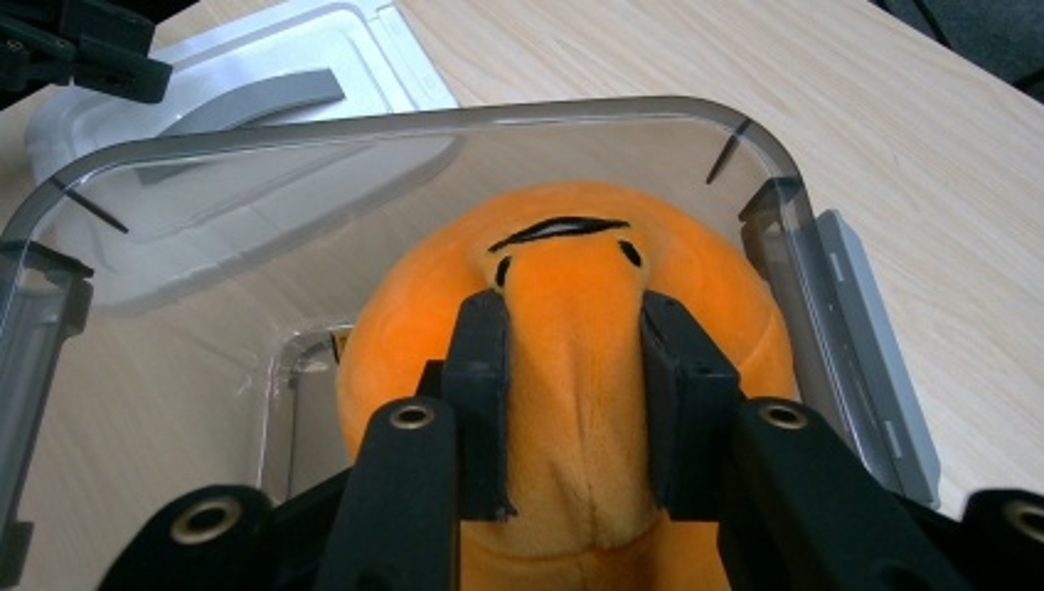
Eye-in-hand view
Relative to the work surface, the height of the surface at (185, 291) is 2.7 inches.
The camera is 10.4 inches above the work surface.
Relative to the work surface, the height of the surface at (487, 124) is 5.0 inches.
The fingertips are 6.1 inches off the work surface.
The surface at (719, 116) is 5.1 inches above the work surface.
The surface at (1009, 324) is 0.0 inches above the work surface.
